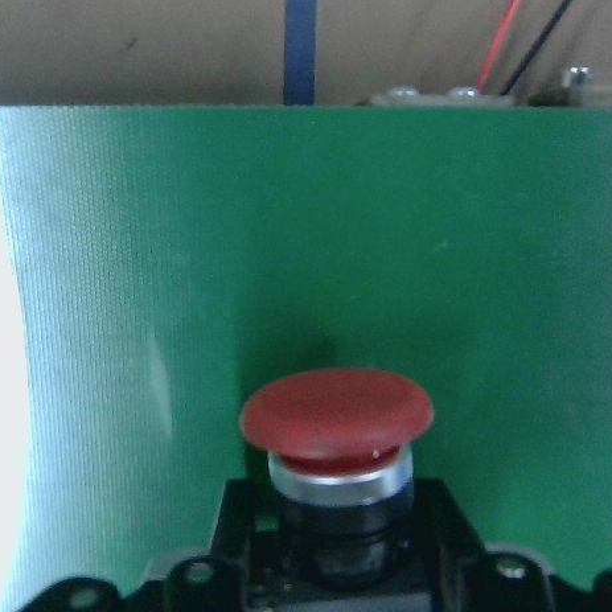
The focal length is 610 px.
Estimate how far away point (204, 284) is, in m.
0.15
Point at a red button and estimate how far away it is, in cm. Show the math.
Location: (335, 419)
Edge pixels: (241, 424), (432, 416)
Apparent span = √((432 − 241)² + (424 − 416)²) = 191 px
True span ≈ 4.1 cm
Distance from the camera = focal length × true span / apparent span = 610 × 4.1 / 191 = 13.1 cm
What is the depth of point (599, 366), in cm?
15.6
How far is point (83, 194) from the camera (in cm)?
14.5
